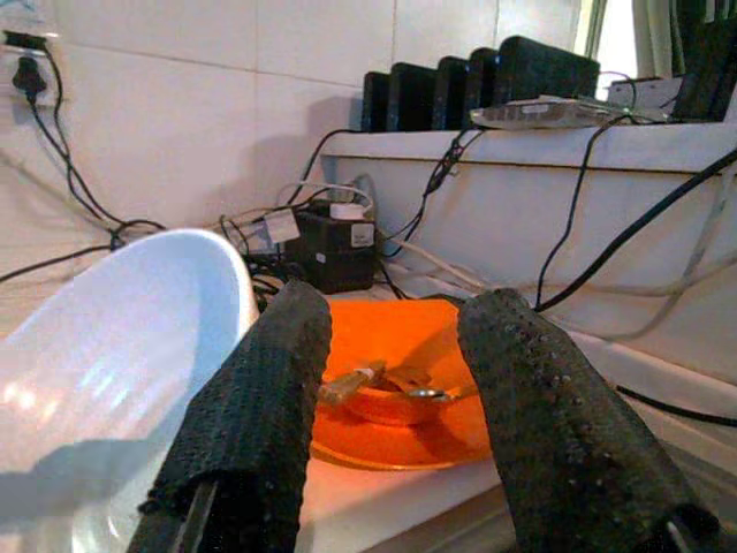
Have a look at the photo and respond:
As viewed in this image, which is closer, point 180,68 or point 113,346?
point 113,346

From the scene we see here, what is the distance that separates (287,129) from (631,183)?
579 mm

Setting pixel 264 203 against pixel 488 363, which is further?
pixel 264 203

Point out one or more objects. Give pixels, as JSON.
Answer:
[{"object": "orange dish", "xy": [396, 392]}]

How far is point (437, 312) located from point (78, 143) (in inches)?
21.51

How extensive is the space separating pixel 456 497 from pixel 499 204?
13.10 inches

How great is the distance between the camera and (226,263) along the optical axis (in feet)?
0.58

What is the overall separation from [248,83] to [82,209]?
32.0cm

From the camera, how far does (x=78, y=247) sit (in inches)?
26.58

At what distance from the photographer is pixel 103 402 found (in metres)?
0.22

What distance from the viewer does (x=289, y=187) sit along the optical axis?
83.0 centimetres

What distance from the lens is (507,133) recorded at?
1.623 feet

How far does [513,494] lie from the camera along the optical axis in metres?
0.07

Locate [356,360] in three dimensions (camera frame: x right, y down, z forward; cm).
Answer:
(-0.9, 8.0, 42.6)

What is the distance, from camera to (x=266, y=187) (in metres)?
0.81

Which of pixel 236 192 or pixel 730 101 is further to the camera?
pixel 236 192

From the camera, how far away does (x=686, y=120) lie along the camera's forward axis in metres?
0.40

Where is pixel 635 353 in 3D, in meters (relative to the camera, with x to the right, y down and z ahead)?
(0.238, 0.072, 0.409)
